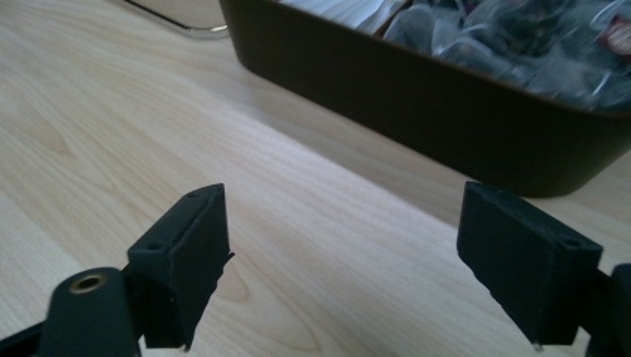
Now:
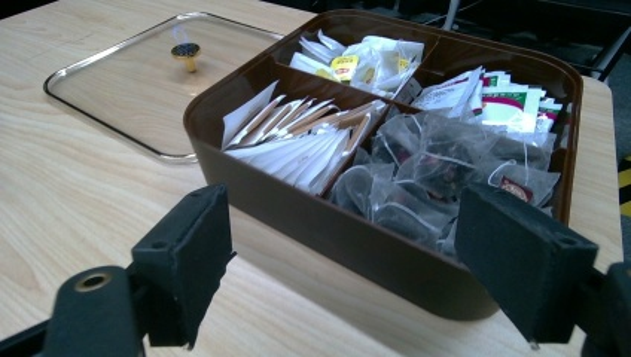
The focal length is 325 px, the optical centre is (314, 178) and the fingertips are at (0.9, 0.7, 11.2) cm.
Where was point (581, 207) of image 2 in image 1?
out of view
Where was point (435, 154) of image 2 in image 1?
out of view
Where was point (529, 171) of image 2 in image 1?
out of view
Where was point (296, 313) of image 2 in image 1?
[336, 183]
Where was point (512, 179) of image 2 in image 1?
[628, 19]
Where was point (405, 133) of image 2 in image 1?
out of view
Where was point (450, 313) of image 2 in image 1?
[520, 185]
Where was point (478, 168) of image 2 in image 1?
[575, 11]
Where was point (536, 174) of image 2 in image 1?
out of view
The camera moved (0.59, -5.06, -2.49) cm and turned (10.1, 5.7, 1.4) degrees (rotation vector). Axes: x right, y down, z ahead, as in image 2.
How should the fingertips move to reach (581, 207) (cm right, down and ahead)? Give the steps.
Match in image 1: out of view, so can't triangulate
Estimated depth ≈ 25.7 cm
Right of the camera ≈ 21.3 cm
Down from the camera ≈ 2.3 cm
Offset = (right, down, depth) - fingertips = (21.3, 2.3, 25.7) - (0.9, 0.7, 11.2) = (20.4, 1.6, 14.5) cm
Between the fingers? no
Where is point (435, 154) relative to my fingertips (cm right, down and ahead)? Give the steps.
Match in image 1: out of view, so can't triangulate
Estimated depth ≈ 20.3 cm
Right of the camera = (x - centre x) · depth / focal length = (435 - 314) · 20.3 / 325 = 7.6 cm
Down from the camera = (y - centre y) · depth / focal length = (154 - 178) · 20.3 / 325 = -1.5 cm
Offset = (right, down, depth) - fingertips = (7.6, -1.5, 20.3) - (0.9, 0.7, 11.2) = (6.7, -2.2, 9.1) cm
Between the fingers? no
